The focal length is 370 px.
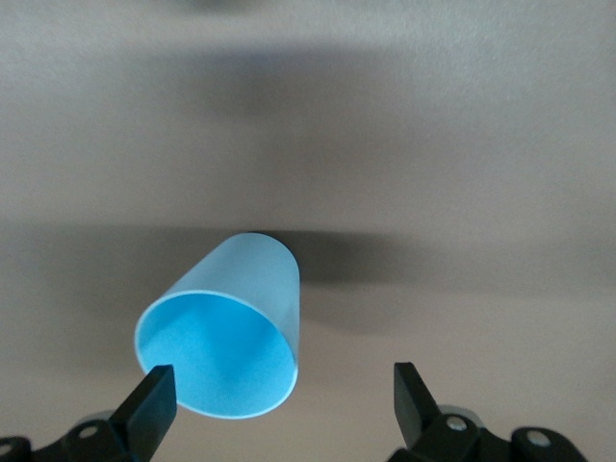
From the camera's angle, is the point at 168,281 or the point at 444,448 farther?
the point at 168,281

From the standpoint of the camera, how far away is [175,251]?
0.245 meters

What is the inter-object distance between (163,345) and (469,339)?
191 millimetres

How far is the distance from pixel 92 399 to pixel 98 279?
12.9cm

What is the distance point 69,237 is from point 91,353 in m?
0.104

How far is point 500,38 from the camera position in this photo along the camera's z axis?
0.570ft

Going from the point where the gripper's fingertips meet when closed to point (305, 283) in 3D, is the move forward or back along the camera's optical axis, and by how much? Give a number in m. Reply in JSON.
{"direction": "forward", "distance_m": 0.080}

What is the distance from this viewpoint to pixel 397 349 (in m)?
0.258

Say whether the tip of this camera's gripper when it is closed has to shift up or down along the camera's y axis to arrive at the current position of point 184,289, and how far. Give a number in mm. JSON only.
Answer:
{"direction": "up", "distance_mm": 36}

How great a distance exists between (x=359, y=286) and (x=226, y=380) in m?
0.098

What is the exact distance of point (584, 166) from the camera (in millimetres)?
193

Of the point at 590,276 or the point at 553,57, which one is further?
the point at 590,276

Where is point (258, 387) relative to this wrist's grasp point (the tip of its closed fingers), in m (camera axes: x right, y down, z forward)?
(-0.016, 0.019, 0.024)

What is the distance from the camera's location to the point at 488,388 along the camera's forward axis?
0.263m

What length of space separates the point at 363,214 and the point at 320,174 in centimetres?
3.4

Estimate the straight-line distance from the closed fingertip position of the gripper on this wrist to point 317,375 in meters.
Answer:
0.122

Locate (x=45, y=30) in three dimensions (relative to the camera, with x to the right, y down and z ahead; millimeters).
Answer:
(-140, -107, 196)

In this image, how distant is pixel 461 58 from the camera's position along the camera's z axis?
179mm

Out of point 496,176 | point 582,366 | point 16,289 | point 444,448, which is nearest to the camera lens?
point 444,448

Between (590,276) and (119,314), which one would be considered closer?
(590,276)

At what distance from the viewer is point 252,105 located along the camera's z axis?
0.200 meters

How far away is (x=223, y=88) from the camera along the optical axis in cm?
19.8

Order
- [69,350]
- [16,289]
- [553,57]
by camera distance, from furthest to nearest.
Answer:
1. [69,350]
2. [16,289]
3. [553,57]

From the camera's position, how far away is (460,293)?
233mm

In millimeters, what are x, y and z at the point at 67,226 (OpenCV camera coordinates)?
(-162, -4, 246)

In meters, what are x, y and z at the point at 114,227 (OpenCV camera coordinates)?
(-0.128, -0.003, 0.242)

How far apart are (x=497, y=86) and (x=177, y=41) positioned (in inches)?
6.42
